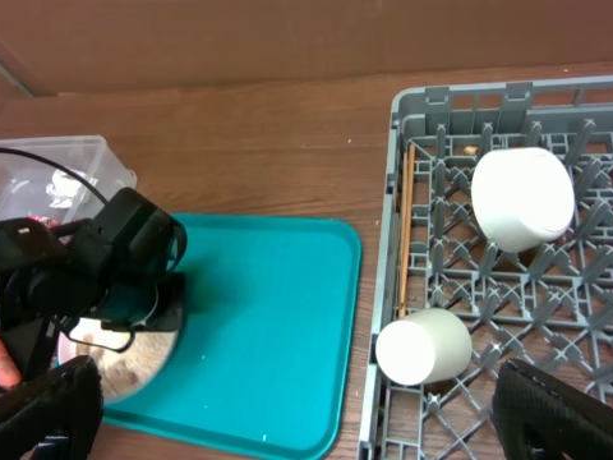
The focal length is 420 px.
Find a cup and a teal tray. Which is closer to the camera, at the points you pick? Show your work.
Cup: pixel (423, 350), depth ≈ 36.8 cm
Teal tray: pixel (242, 396), depth ≈ 50.6 cm
Depths: 36.8 < 50.6
Closer to the camera: cup
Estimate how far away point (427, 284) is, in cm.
50.2
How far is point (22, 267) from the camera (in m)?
0.299
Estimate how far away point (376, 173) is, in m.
0.617
